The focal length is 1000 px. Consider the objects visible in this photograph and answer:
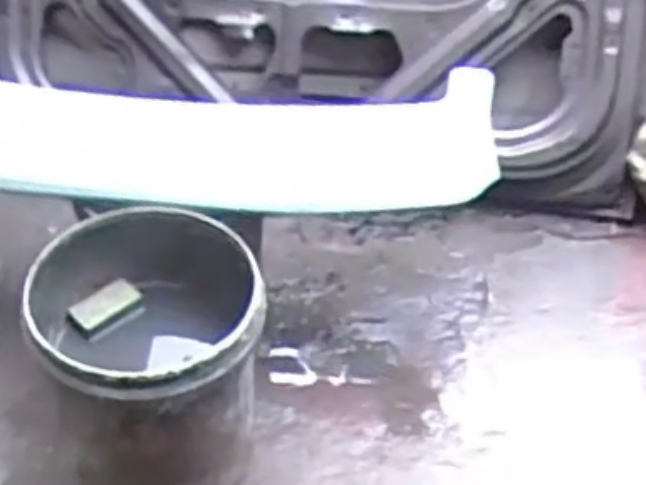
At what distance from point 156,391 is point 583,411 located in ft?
2.357

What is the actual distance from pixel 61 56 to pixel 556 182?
91.9 cm

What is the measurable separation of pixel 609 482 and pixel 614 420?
11.6 centimetres

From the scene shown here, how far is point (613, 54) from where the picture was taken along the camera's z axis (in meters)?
1.717

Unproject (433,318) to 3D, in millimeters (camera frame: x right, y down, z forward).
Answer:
(184, 126, 1673)

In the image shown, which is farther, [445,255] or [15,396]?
[445,255]

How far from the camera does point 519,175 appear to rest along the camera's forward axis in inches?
69.75

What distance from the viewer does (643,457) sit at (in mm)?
1523

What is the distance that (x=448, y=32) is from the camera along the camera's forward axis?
1.766 meters

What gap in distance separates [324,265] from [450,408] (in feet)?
1.163

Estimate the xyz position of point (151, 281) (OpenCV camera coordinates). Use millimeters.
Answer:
(-245, 55, 1429)

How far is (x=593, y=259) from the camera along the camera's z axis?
5.829 feet

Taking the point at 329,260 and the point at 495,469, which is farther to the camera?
the point at 329,260

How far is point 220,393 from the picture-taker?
1.249 metres

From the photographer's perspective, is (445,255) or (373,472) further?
(445,255)

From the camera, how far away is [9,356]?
165.0cm

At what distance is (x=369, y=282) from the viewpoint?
1.719m

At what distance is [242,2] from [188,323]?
0.606 metres

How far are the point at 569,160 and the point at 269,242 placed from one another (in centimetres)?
54.9

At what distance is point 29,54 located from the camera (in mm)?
1823

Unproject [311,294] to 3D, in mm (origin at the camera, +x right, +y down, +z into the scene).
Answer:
(-20, 89, 1711)
